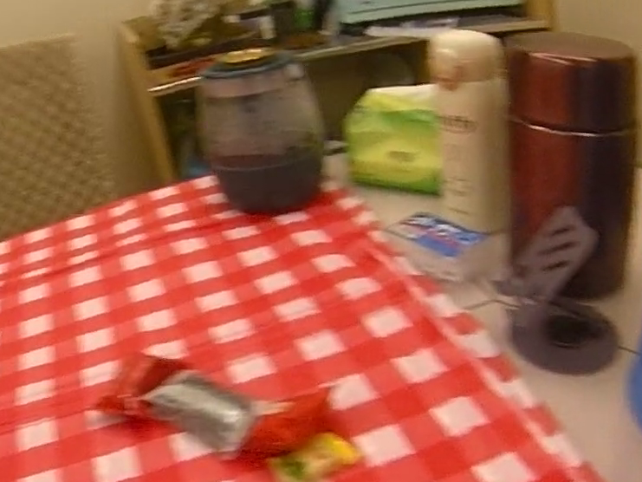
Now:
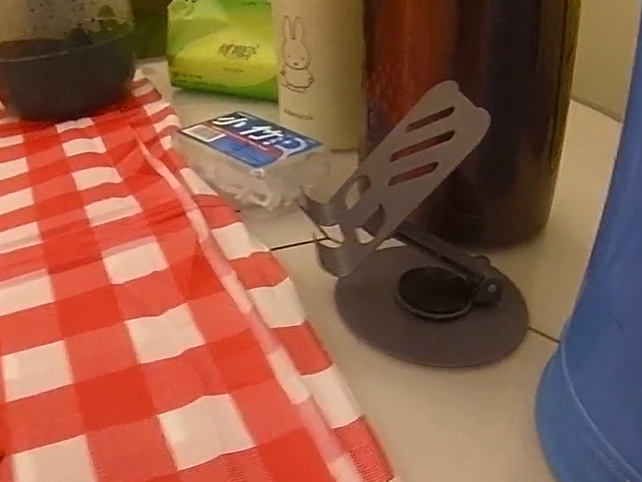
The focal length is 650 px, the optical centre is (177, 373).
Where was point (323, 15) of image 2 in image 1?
[475, 144]
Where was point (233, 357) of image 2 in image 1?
[464, 378]
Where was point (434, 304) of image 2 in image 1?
[566, 338]
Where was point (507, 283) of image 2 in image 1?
[606, 321]
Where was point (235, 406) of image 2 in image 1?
[472, 402]
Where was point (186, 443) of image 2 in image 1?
[452, 423]
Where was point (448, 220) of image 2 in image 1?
[571, 285]
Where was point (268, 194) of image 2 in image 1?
[457, 273]
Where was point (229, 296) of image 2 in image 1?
[451, 342]
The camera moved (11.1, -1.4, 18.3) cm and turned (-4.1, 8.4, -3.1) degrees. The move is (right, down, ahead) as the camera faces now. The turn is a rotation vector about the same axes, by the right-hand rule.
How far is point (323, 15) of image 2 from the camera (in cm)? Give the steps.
Same point in image 1: (475, 144)
Lens distortion: too large to triangulate
Depth ≈ 33.4 cm
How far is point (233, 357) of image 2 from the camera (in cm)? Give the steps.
Same point in image 1: (464, 378)
Lens distortion: too large to triangulate
Depth ≈ 25.2 cm
